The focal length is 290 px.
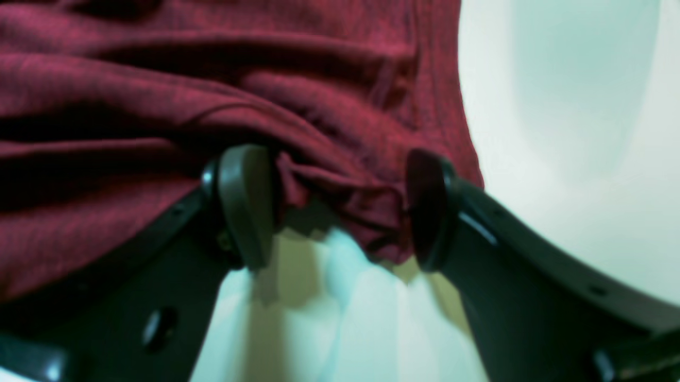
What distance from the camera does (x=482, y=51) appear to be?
0.505 feet

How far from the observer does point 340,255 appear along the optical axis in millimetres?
118

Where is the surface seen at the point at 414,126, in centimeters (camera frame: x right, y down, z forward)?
(3.1, -2.8, 12.5)

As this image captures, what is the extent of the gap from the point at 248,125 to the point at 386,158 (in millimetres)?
52

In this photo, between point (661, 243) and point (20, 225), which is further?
point (661, 243)

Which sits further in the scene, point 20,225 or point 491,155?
point 491,155

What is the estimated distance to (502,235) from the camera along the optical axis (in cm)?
6.6

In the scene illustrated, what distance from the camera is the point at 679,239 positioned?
158mm

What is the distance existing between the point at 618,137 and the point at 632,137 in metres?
0.012

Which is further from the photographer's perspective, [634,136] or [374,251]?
[634,136]

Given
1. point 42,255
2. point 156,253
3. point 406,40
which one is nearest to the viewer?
point 156,253

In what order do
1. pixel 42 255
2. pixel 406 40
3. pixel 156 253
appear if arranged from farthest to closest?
1. pixel 406 40
2. pixel 42 255
3. pixel 156 253

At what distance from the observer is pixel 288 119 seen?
0.363 ft

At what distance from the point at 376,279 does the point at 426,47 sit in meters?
0.108

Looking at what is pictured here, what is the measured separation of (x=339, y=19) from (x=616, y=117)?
167 millimetres

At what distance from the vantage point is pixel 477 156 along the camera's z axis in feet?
0.455

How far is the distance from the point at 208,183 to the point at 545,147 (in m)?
0.159

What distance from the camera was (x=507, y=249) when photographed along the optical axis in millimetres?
64

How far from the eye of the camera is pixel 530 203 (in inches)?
5.49

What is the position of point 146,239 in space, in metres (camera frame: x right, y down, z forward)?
(-0.044, 0.011, 0.066)

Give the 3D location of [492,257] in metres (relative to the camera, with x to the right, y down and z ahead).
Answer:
(0.036, 0.015, 0.068)

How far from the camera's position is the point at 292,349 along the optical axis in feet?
0.358
